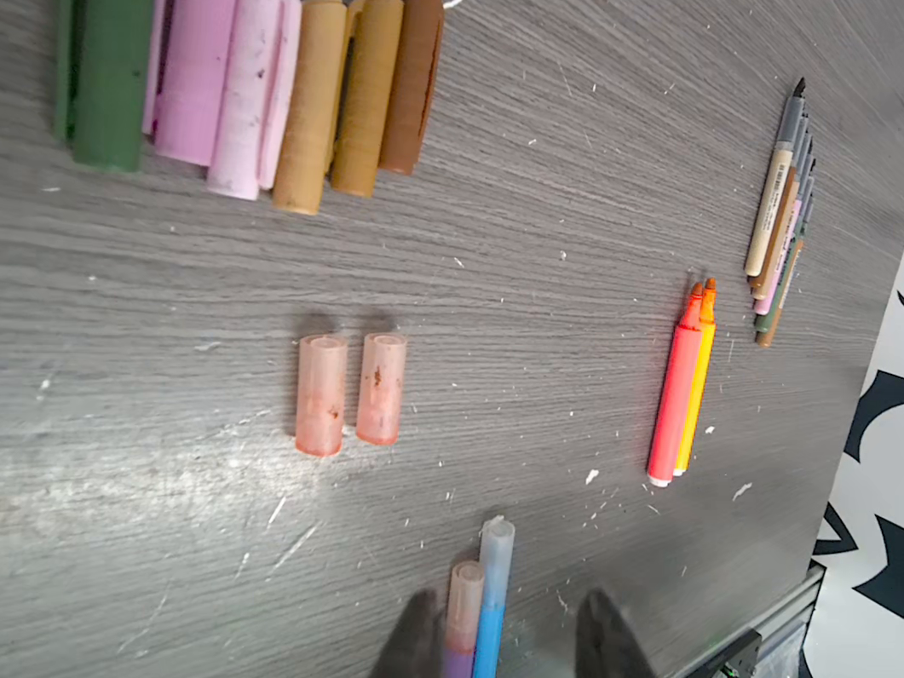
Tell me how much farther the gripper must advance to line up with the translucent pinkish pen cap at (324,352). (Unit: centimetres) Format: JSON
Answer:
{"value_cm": 9.5}
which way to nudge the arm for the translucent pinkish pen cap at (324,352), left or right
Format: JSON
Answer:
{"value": "left"}
